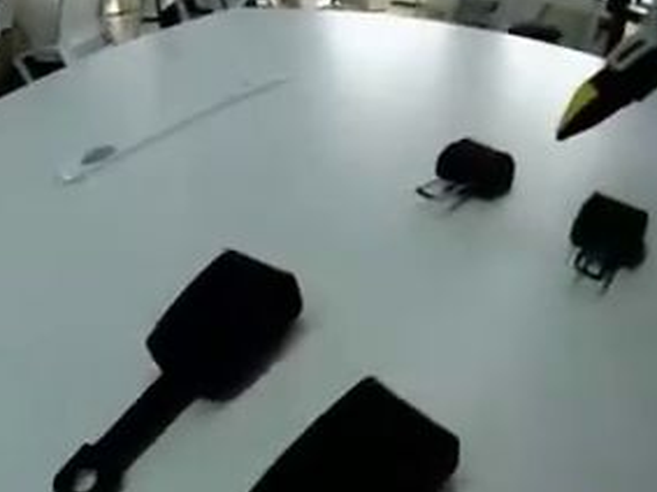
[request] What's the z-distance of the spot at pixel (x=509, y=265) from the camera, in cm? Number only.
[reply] 28.4
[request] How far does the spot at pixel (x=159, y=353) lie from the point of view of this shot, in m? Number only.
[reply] 0.222
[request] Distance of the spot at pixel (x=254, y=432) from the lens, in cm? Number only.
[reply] 20.6
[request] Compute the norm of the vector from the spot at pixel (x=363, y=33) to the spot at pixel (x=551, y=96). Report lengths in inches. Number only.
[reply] 15.0
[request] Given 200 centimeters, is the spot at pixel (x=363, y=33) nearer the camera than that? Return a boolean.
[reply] true
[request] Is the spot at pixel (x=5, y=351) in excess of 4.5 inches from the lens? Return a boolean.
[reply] true
